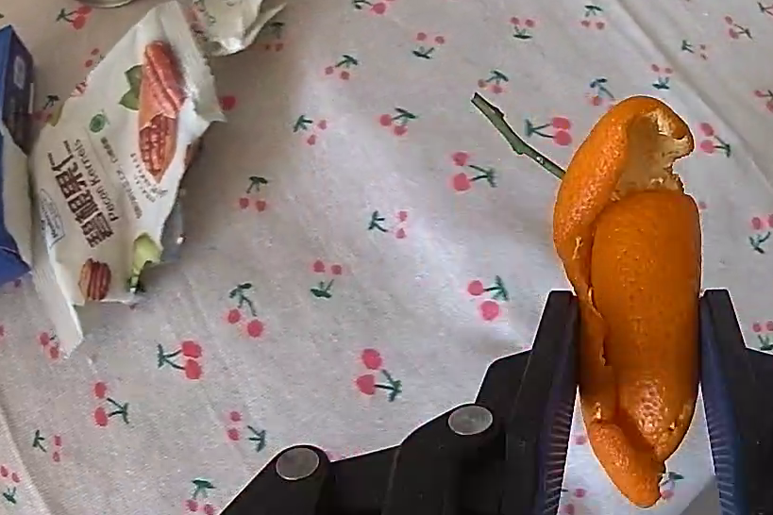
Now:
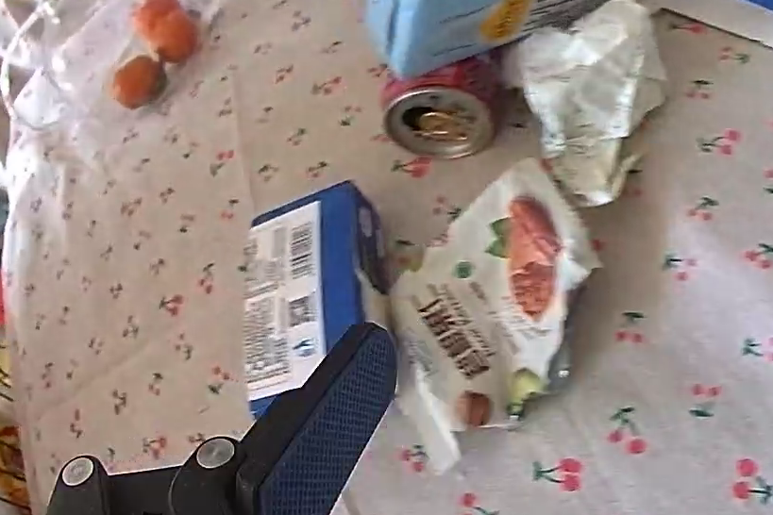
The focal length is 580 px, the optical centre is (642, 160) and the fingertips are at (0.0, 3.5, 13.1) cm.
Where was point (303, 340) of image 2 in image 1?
out of view
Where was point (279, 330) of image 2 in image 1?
out of view
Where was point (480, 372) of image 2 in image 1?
[103, 238]
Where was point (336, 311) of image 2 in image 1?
out of view
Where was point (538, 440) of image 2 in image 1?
[160, 318]
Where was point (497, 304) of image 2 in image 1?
[125, 162]
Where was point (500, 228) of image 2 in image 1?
[134, 76]
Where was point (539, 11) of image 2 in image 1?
out of view
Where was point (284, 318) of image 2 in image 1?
out of view
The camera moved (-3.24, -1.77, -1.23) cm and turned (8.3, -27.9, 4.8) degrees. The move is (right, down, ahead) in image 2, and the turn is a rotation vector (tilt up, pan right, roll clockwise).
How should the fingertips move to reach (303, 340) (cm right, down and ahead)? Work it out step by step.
In image 1: out of view, so can't triangulate
Depth by eye ≈ 17.7 cm
Right of the camera ≈ -12.3 cm
Down from the camera ≈ 6.5 cm
From the fingertips = (right, down, depth) − fingertips = (-12.3, 6.5, 17.7) − (0.0, 3.5, 13.1) = (-12.3, 3.0, 4.6) cm
Between the fingers? no
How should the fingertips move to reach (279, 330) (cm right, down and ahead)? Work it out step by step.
In image 1: out of view, so can't triangulate
Depth by eye ≈ 18.0 cm
Right of the camera ≈ -13.6 cm
Down from the camera ≈ 6.4 cm
From the fingertips = (right, down, depth) − fingertips = (-13.6, 6.4, 18.0) − (0.0, 3.5, 13.1) = (-13.6, 2.9, 4.9) cm
Between the fingers? no
